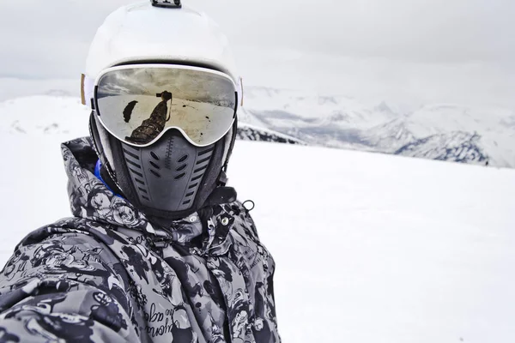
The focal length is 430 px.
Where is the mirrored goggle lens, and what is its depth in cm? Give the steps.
Position in the image: (166, 104)
Edges: (95, 99), (234, 105)
Apparent span = sqrt((234 - 95)^2 + (105 - 99)^2) = 139 px
Physical span ≈ 17.0 cm
Depth = focal length * physical span / apparent span = 430 * 17.0 / 139 = 52.6 cm
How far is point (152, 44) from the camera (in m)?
0.517
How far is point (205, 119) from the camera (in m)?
0.547
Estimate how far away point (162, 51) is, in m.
0.517
